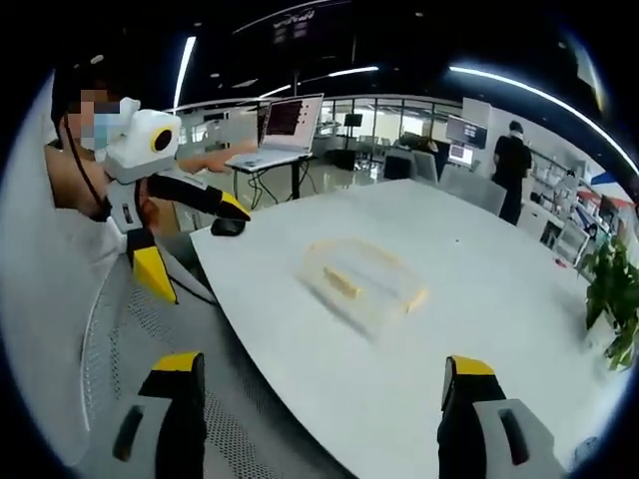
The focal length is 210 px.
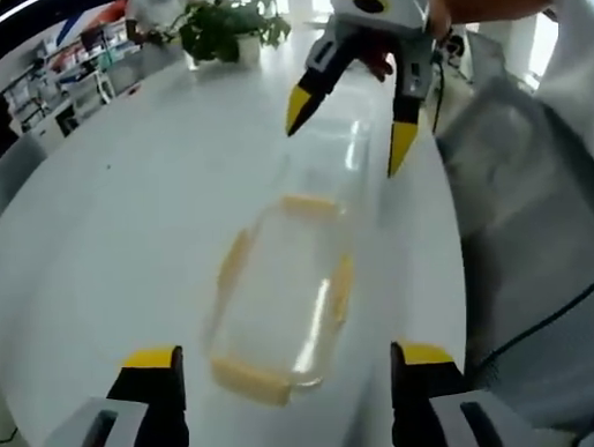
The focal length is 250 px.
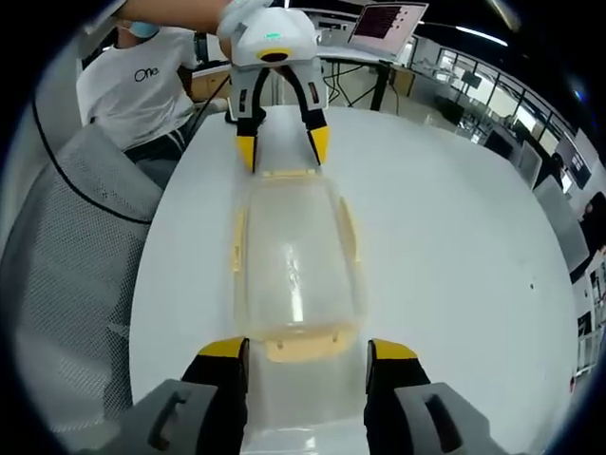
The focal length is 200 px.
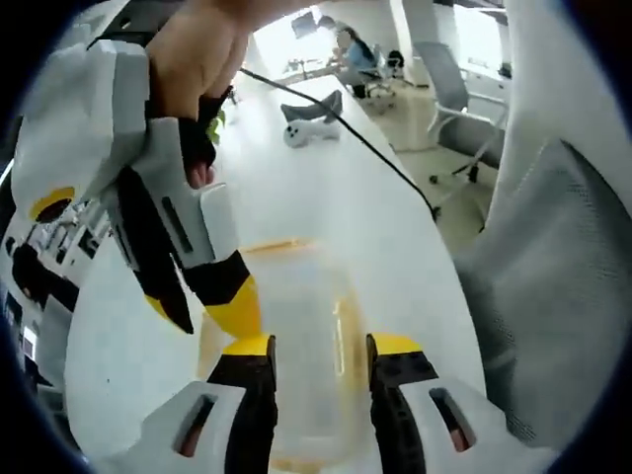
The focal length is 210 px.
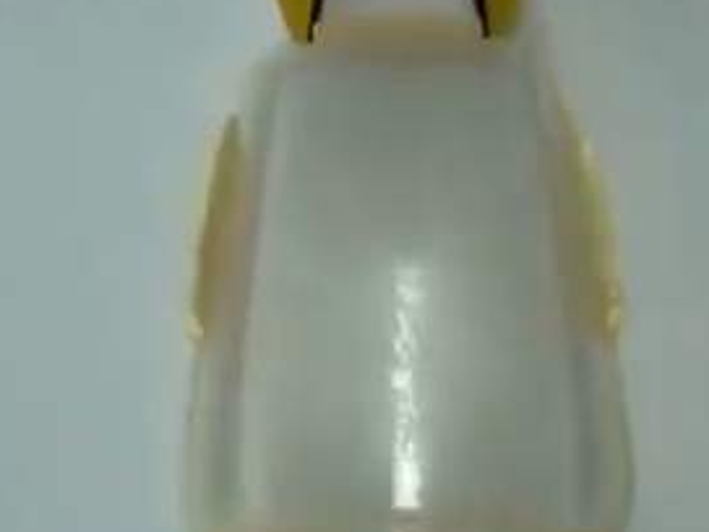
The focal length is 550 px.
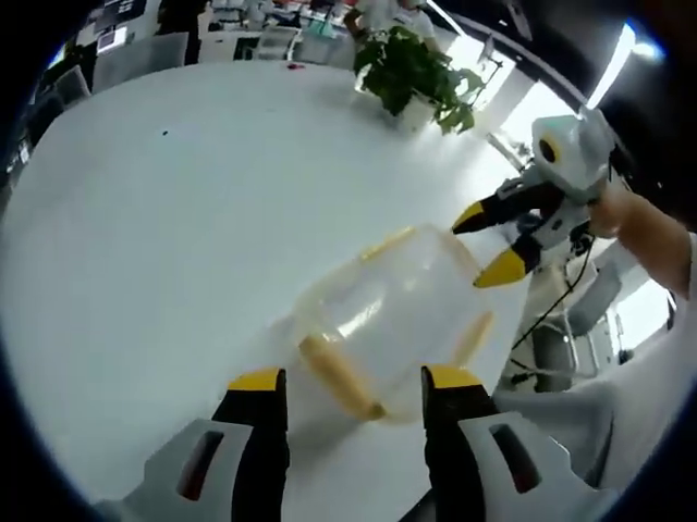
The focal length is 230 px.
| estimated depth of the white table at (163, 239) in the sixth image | 16.7 cm |
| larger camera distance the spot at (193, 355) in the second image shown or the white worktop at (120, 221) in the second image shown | the white worktop at (120, 221) in the second image shown |
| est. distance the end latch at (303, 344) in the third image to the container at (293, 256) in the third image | 8.0 cm |
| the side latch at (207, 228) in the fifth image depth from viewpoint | 16.9 cm |
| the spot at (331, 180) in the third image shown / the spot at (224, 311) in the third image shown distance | 19.4 cm |
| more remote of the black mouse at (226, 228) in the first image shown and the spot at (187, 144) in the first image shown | the spot at (187, 144) in the first image shown |
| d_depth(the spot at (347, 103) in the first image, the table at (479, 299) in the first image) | 480.2 cm |
